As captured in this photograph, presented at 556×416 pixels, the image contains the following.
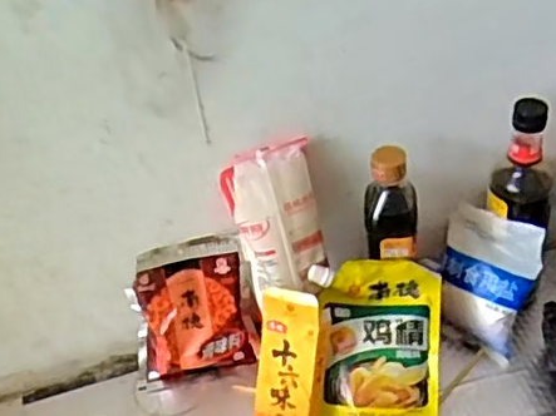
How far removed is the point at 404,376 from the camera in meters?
0.726

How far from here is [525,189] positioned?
0.732 meters

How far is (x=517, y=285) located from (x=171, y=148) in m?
0.373

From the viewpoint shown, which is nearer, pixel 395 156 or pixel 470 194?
pixel 395 156

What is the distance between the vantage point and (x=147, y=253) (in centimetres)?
75.9

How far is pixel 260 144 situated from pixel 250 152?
0.039 ft

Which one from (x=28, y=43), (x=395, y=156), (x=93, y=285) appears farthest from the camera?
(x=93, y=285)

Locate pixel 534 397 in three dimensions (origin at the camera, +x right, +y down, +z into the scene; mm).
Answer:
(257, 191, 744)

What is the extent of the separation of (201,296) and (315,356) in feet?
0.499

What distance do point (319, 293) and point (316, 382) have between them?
0.279 ft

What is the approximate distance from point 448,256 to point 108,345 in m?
0.380

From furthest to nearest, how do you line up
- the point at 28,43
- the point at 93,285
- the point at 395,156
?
the point at 93,285 > the point at 395,156 > the point at 28,43

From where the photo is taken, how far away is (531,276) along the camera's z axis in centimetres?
74.6

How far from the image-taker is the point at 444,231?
0.805 metres

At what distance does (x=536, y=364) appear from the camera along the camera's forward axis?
787mm

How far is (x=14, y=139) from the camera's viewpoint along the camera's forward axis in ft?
2.141

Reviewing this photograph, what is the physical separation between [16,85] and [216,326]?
0.324 m

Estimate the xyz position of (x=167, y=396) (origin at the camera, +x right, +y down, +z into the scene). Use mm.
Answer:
(-117, 201, 801)

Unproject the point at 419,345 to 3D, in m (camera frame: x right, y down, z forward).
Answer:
(0.139, 0.135, 0.729)

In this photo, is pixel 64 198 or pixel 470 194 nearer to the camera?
pixel 64 198

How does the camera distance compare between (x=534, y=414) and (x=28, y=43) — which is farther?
(x=534, y=414)

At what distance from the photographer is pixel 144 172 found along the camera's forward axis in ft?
2.306

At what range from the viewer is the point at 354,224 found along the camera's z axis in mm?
775
